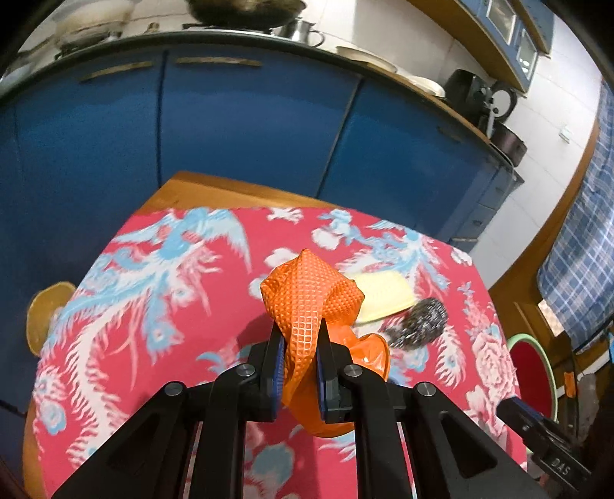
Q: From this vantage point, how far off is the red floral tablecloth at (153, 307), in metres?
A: 0.179 m
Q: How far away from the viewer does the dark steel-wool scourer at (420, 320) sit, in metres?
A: 0.207 m
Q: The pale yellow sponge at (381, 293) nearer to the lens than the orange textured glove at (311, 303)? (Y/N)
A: N
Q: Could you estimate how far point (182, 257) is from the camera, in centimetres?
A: 22.5 cm
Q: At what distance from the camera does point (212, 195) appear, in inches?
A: 12.2 in
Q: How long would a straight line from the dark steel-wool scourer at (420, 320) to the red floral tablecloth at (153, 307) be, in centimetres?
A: 25.1 cm
